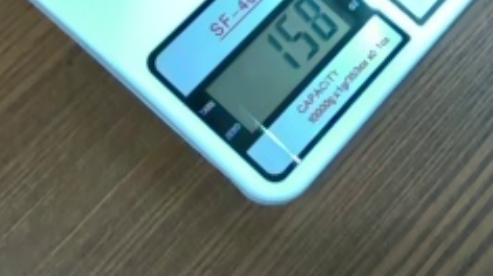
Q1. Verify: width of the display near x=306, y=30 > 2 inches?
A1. Nope

